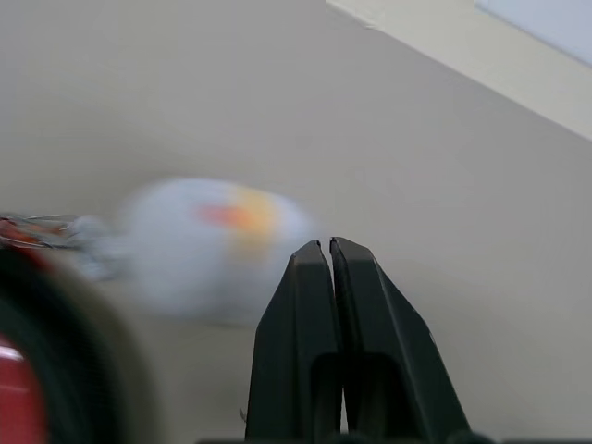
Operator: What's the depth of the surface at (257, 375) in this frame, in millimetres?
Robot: The camera is 61 millimetres from the surface at (257, 375).
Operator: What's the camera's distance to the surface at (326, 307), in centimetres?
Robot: Looks like 6.8 centimetres.
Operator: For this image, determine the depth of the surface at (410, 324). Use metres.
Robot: It's about 0.067 metres away.
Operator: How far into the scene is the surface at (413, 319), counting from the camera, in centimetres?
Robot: About 6.8 centimetres from the camera.
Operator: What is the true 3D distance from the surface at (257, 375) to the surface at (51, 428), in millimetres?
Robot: Around 91 millimetres.
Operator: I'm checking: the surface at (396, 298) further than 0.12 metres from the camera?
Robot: No
